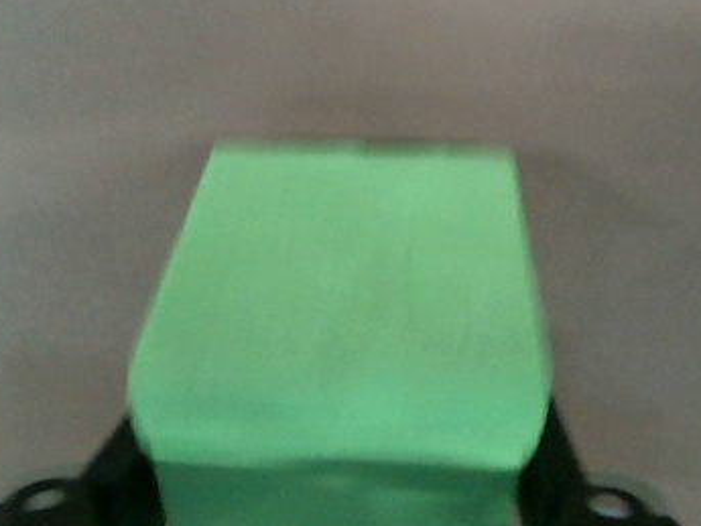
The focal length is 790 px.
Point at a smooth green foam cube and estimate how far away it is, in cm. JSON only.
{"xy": [340, 372], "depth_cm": 11.9}
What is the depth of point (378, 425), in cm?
11.5
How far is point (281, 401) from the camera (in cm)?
11.5
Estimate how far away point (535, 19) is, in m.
0.160
